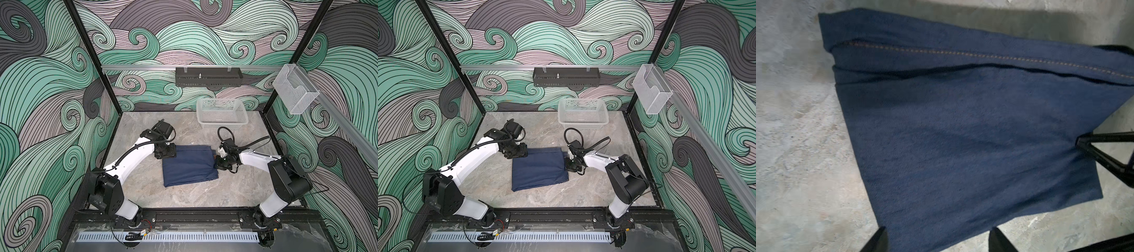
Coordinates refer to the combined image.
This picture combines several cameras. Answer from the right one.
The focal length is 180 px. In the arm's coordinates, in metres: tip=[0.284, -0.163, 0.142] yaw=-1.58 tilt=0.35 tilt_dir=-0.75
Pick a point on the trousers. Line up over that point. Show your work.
Trousers: at (962, 149)
Where the gripper would land: (916, 158)
Offset right in the image ≈ 0.054 m
Offset up in the image ≈ 0.007 m
Image right, in the arm's axes = (cos(yaw), sin(yaw)) = (cos(-1.58), sin(-1.58)) = (-0.009, -1.000)
Image up, in the arm's axes = (-sin(yaw), cos(yaw)) = (1.000, -0.009)
Move = offset right × image right + offset up × image up = 0.054 × (-0.009, -1.000) + 0.007 × (1.000, -0.009) = (0.007, -0.054) m
New position = tip + move = (0.284, -0.163) + (0.007, -0.054) = (0.291, -0.217) m
Length of the move = √(0.007² + (-0.054)²) = 0.054 m
Lined up to begin with (within 0.02 m)? 0.054 ≥ 0.02, so no
